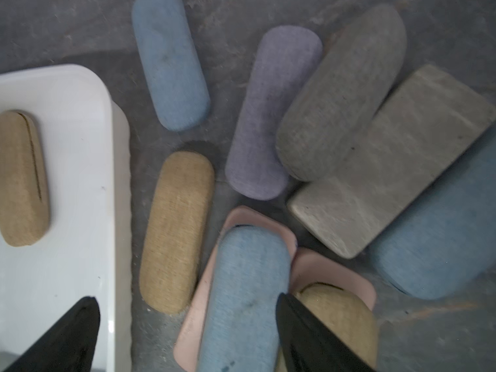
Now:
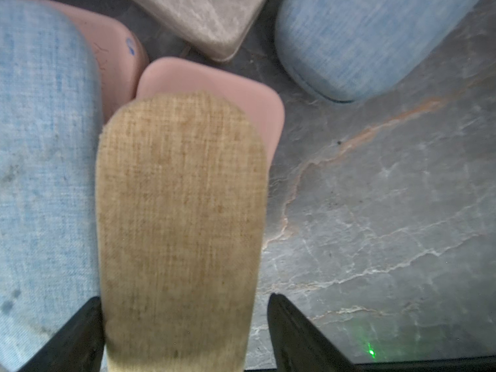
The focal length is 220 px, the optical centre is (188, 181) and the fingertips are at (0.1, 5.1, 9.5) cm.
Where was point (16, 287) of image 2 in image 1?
[233, 359]
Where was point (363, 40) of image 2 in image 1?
[421, 275]
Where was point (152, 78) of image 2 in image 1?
[306, 262]
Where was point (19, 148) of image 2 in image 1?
[259, 293]
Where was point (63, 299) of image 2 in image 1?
out of view
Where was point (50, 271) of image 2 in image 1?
[250, 355]
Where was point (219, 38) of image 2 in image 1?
[345, 255]
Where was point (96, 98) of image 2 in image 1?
[288, 275]
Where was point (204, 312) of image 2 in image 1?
out of view
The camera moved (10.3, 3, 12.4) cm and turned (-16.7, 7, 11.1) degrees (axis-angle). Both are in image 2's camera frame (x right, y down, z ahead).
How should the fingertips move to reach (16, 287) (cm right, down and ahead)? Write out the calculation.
Same point in image 1: (233, 359)
Lens distortion: small
Corrected for the turn = (233, 359) rotated by (16.7, -7, -11.1) degrees = (223, 262)
Disparity in x = 223 - 16 = 207 px
Pixels from centre = 223 - 188 = 35 px
Depth = (focal length * move right - pixels from centre * move ahead) / disparity = (220 * 10.3 - 35 * 12.4) / 207 = (2266 - 434) / 207 = 1832 / 207 = 8.9 cm
Right of the camera ≈ -7.0 cm
Down from the camera ≈ 4.0 cm
From the fingertips = (right, down, depth) - fingertips = (-7.0, 4.0, 8.9) - (0.1, 5.1, 9.5) = (-7.1, -1.1, -0.6) cm
Is that point where the fingertips would close? no
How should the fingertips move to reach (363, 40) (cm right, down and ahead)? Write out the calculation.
Same point in image 1: (421, 275)
Lens distortion: small, but non-square pixels can throw off triangulation
Depth ≈ 8.4 cm
Right of the camera ≈ 6.7 cm
Down from the camera ≈ -5.0 cm
From the fingertips = (right, down, depth) - fingertips = (6.7, -5.0, 8.4) - (0.1, 5.1, 9.5) = (6.6, -10.1, -1.1) cm
Is that point where the fingertips would close? no
